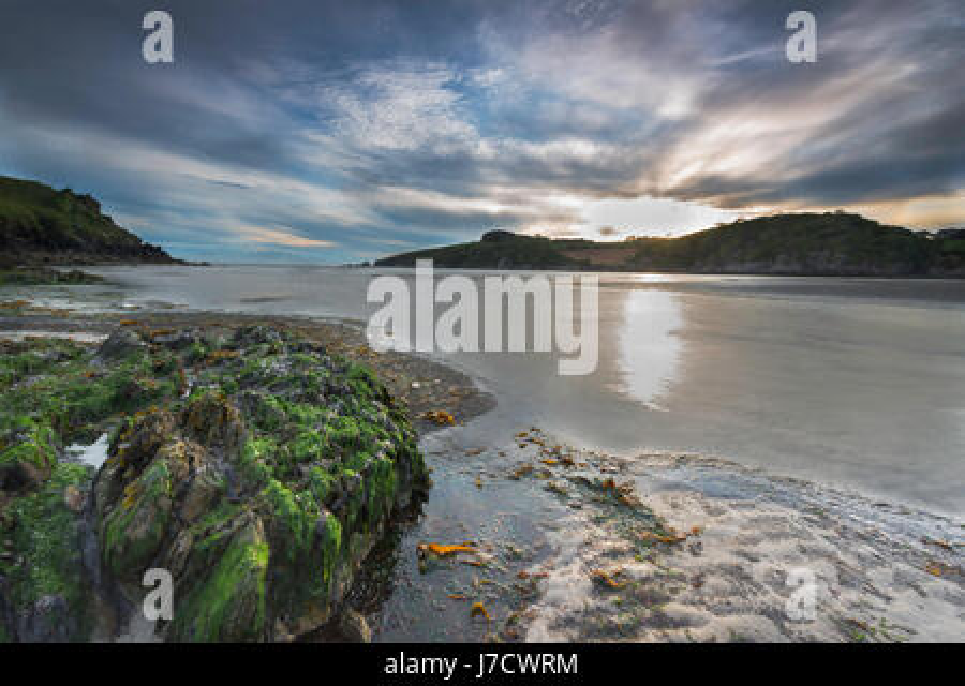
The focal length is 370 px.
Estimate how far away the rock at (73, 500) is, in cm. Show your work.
Edges: (74, 485), (74, 511)
Real size ≈ 19.3 cm
Apparent size = 511 - 485 = 26 px
Distance = focal length * real size / apparent size = 370 * 19.3 / 26 = 274.7 cm
